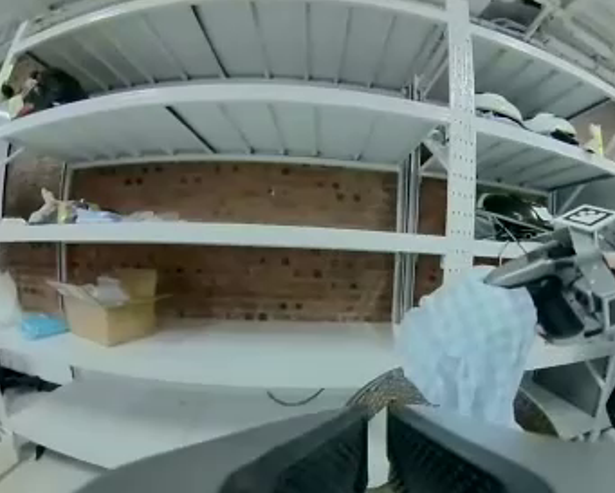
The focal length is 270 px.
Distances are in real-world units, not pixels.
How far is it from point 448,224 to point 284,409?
1.144m

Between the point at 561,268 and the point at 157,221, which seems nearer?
the point at 561,268

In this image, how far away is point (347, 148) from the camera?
47.75 inches

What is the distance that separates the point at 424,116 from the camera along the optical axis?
756 millimetres

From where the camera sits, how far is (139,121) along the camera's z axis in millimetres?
962

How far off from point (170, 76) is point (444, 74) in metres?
1.425

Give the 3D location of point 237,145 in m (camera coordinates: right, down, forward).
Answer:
(-0.344, -0.484, 1.291)

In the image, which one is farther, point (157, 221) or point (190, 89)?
point (157, 221)

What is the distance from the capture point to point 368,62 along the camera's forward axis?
45.00 inches

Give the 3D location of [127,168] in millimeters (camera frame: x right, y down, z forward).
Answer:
(-1066, -461, 1489)

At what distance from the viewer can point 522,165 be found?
101.2cm

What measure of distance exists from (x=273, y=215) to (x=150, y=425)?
3.899 ft

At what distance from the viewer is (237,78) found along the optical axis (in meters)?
1.385

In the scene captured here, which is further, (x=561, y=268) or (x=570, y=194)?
(x=570, y=194)

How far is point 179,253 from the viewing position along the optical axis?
4.818 ft

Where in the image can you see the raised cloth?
(469, 340)

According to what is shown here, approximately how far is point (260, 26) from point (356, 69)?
1.628 feet

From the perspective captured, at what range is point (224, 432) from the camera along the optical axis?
1.044 meters
